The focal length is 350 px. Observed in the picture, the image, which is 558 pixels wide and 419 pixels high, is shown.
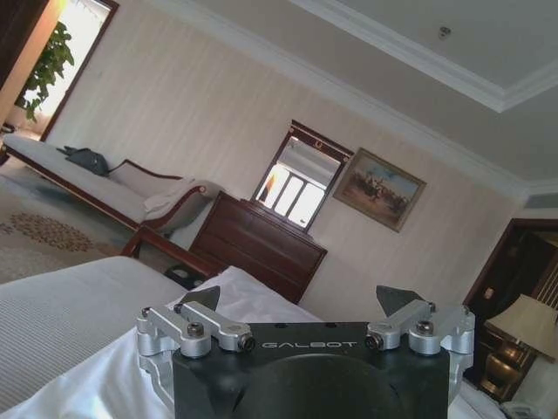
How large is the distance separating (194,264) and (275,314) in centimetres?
56.2

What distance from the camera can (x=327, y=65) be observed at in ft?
11.16

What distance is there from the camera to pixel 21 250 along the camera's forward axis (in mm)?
2065

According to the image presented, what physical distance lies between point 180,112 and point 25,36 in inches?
75.41

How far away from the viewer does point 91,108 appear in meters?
3.76

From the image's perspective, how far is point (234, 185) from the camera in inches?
146.10

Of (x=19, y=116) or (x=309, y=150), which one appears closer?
(x=309, y=150)

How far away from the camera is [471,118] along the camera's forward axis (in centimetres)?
296.0

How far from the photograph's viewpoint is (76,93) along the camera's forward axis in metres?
3.77

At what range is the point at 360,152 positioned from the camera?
11.980 feet

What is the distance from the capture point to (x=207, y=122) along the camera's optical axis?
3723 mm

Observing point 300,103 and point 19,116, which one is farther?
point 19,116

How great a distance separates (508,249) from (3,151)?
4.87 metres

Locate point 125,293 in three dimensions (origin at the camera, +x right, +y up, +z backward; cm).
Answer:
(-59.1, -30.1, -130.1)

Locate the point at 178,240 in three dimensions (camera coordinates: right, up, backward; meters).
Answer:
(-1.057, -0.269, -3.553)

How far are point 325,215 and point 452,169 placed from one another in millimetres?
1413

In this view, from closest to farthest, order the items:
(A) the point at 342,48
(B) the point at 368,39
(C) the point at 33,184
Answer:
(B) the point at 368,39 < (A) the point at 342,48 < (C) the point at 33,184

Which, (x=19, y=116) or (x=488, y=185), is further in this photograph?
(x=19, y=116)

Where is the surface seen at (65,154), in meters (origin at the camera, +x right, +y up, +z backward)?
(-2.160, 0.599, -3.434)

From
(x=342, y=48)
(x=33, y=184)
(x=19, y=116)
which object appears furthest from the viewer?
(x=19, y=116)

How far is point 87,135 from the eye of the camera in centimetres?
376.2

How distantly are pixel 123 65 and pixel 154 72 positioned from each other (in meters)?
0.36

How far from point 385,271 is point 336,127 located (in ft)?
5.31
